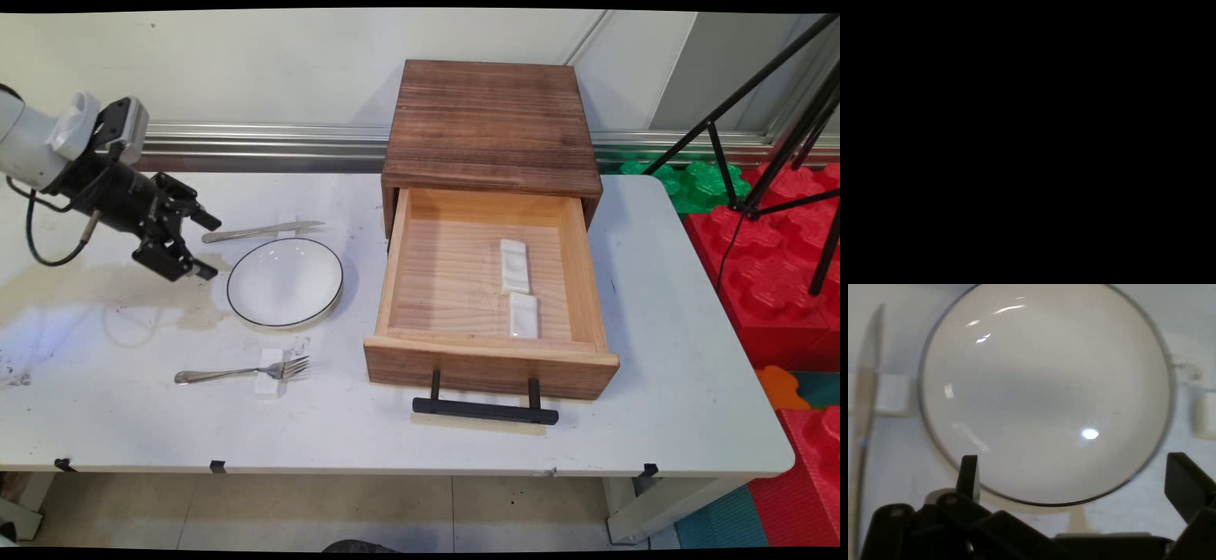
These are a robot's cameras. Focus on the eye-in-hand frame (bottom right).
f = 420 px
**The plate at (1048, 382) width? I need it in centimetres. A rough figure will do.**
19

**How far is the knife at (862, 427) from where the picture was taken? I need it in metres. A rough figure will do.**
0.34

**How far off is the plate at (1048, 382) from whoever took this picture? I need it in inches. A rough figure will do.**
13

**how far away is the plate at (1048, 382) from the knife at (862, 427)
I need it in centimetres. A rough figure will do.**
15

